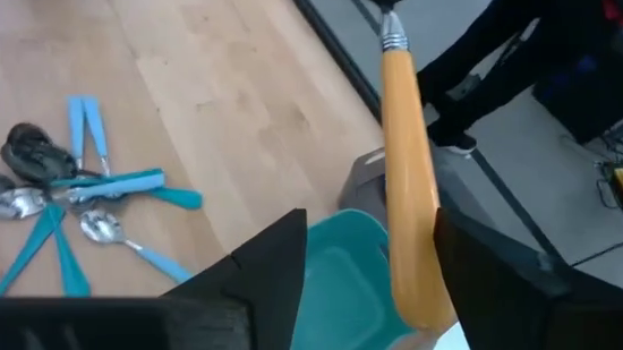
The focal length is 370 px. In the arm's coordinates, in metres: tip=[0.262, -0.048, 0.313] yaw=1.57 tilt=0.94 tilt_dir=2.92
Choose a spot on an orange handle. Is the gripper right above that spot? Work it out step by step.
Orange handle: pixel (407, 158)
Going straight down, the gripper lands at: (253, 339)
Offset right in the image ≈ 0.011 m
Offset up in the image ≈ 0.021 m
Image right, in the arm's axes = (cos(yaw), sin(yaw)) = (cos(1.57), sin(1.57)) = (0.001, 1.000)
Image up, in the arm's axes = (-sin(yaw), cos(yaw)) = (-1.000, 0.001)
Move = offset right * image right + offset up * image up = 0.011 * (0.001, 1.000) + 0.021 * (-1.000, 0.001) = (-0.021, 0.011) m
Target = tip + move = (0.262, -0.048) + (-0.021, 0.011) = (0.241, -0.037) m
Distance to move = sqrt((-0.021)^2 + 0.011^2) = 0.024 m
Lined up (within 0.02 m)? 0.024 >= 0.02, so no
